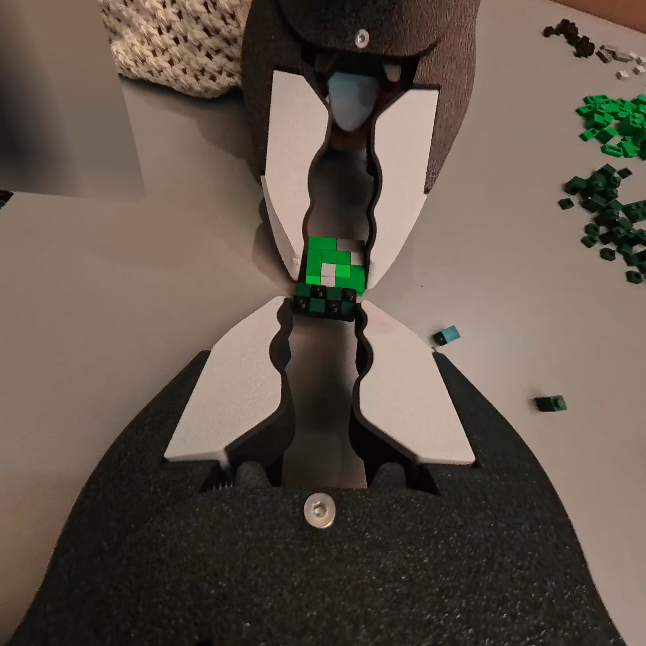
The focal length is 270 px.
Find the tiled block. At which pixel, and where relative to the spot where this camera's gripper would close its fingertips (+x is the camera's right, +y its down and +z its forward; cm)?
[332,265], offset (0.5, -2.2, 0.6)

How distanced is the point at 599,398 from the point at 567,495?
0.062 m

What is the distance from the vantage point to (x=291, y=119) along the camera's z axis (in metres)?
0.122

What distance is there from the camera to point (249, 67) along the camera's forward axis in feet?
0.379

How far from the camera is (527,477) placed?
5.8 cm

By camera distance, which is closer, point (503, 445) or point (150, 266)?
point (503, 445)

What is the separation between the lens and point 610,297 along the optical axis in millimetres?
188

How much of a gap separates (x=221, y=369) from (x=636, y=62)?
511mm

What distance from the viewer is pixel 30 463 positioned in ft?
0.392

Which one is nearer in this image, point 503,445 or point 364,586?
point 364,586

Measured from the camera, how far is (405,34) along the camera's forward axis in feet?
0.349

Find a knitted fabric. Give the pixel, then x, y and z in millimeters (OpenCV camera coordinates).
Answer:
(175,45), at (-95, -178, 174)

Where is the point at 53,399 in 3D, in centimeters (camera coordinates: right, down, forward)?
(-12.8, 3.6, 12.8)

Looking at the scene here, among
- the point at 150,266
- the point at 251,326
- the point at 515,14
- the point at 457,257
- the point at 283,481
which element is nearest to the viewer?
the point at 251,326

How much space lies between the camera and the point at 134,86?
195 mm

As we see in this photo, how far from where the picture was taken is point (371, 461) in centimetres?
7.3

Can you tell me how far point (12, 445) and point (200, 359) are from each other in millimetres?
112

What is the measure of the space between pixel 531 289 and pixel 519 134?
0.147 m

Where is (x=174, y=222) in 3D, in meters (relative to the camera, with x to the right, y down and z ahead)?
(-0.091, -0.061, 0.165)
